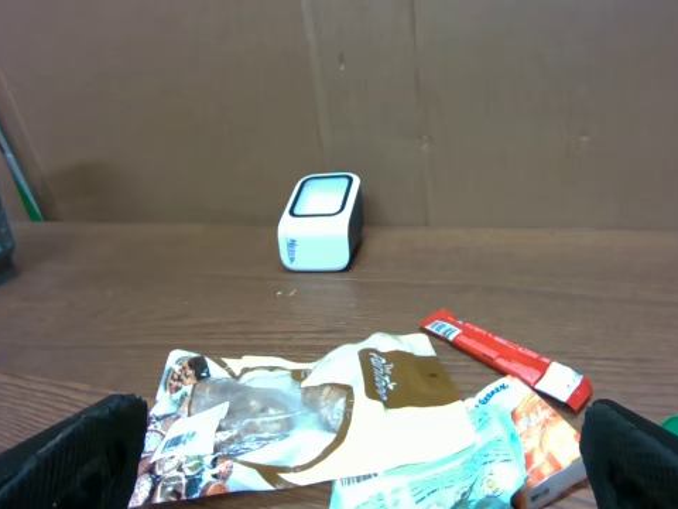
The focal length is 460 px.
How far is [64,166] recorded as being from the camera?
3.040ft

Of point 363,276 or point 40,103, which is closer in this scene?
point 363,276

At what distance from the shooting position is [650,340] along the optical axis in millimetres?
366

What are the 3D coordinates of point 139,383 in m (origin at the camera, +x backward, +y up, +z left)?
(-0.425, -0.117, 0.181)

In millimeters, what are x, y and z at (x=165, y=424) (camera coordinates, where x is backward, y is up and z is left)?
(-325, -118, 120)

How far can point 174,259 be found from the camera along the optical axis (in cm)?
67.9

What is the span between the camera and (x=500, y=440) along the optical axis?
251 mm

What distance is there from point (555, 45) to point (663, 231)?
25.9cm

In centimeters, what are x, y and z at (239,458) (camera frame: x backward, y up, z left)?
(-28.8, -12.7, 6.1)

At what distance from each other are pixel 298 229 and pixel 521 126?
303 mm

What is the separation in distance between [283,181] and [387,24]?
280mm

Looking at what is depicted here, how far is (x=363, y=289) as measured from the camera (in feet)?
1.702

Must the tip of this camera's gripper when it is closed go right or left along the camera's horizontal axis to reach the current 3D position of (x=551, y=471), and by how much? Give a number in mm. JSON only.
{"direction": "right", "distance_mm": 116}

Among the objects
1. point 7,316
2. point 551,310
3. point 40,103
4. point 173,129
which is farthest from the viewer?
point 40,103

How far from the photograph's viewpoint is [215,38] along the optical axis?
0.668 metres

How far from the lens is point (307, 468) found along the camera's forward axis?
0.287 metres

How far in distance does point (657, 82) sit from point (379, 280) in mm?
375

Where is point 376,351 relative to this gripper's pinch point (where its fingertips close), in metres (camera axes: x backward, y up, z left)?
(-0.265, -0.042, -0.025)

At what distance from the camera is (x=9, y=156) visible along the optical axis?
0.985m

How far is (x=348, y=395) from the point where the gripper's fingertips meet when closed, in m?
0.231

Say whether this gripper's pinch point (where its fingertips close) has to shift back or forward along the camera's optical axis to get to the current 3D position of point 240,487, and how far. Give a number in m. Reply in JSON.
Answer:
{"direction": "forward", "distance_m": 0.184}

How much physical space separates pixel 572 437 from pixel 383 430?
0.113 metres

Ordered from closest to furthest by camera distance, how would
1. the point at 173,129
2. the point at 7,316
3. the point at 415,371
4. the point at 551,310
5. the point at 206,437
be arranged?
1. the point at 206,437
2. the point at 415,371
3. the point at 551,310
4. the point at 7,316
5. the point at 173,129

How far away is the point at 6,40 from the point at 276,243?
0.638 m

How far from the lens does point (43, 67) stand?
83.3 cm

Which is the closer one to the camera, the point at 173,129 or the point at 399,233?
the point at 399,233

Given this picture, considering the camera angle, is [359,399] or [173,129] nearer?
[359,399]
